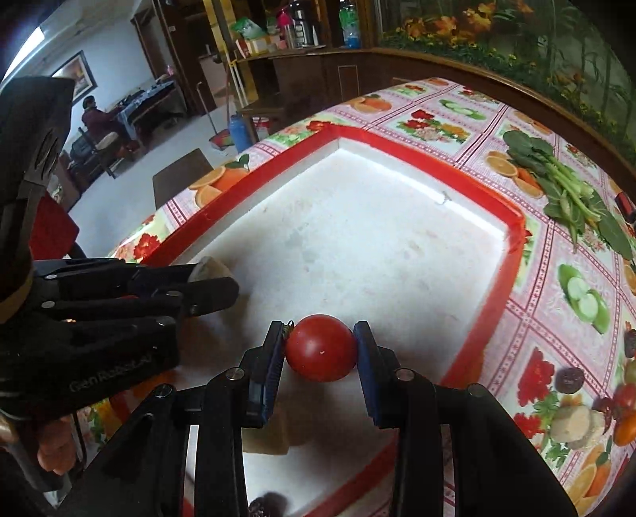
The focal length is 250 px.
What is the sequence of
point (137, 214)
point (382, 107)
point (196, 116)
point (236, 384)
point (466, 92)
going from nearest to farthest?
1. point (236, 384)
2. point (382, 107)
3. point (466, 92)
4. point (137, 214)
5. point (196, 116)

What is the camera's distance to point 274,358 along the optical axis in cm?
9.1

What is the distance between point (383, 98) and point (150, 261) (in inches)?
15.04

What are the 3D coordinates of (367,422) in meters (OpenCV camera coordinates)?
(0.027, 0.083, 0.108)

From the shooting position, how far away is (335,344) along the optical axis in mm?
98

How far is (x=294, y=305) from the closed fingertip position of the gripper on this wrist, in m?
0.030

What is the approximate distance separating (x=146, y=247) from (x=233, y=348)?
149 millimetres

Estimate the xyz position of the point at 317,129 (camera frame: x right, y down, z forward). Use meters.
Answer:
(0.002, -0.167, 0.267)

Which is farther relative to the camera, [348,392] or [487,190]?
[487,190]

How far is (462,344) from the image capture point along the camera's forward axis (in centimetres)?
12.1

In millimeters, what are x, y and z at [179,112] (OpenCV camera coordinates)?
(-2069, -2309, 2728)

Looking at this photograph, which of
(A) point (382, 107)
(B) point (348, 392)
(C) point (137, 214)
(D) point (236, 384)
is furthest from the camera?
(C) point (137, 214)

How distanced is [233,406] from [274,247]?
0.426ft

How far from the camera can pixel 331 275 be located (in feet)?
0.526

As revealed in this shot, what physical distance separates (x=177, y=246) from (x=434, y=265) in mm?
194

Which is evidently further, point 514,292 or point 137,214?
point 137,214

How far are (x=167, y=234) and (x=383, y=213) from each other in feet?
0.653

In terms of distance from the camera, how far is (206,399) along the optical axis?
0.204 ft

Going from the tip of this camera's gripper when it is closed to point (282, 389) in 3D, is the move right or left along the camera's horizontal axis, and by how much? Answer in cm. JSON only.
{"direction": "left", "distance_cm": 2.0}

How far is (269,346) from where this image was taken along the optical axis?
0.314 feet

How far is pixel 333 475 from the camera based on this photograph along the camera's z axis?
9.3 cm

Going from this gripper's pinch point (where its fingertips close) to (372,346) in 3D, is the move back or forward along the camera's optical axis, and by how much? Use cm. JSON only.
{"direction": "back", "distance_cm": 3.5}

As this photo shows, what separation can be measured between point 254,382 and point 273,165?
18.1 centimetres

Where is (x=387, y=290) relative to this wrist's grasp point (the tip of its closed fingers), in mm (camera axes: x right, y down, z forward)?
(44, -21, 20)

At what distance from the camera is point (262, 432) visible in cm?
9.1

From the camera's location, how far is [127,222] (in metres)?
1.588

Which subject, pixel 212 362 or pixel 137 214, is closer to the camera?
pixel 212 362
